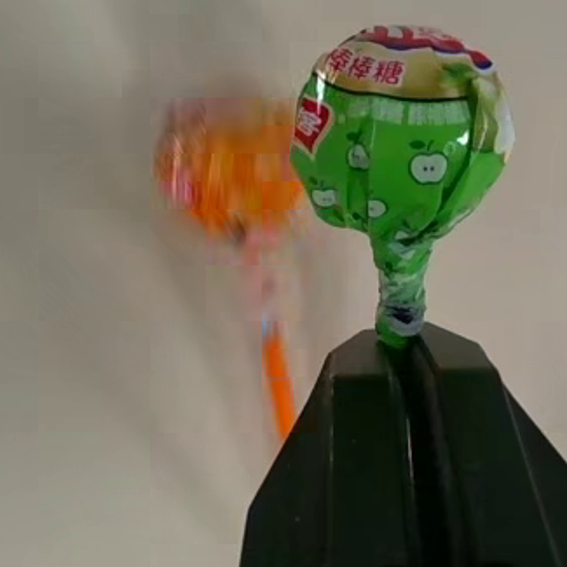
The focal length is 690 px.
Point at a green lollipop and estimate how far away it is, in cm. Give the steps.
Location: (402, 143)
Endpoints: (296, 126), (466, 214)
Span in pixels = √((466 - 296)² + (214 - 126)²) = 191 px
Actual span ≈ 2.4 cm
Depth = focal length · actual span / span in pixels = 690 · 2.4 / 191 = 8.7 cm
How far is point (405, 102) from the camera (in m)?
0.080
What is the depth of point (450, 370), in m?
0.081
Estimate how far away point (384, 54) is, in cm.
8.5
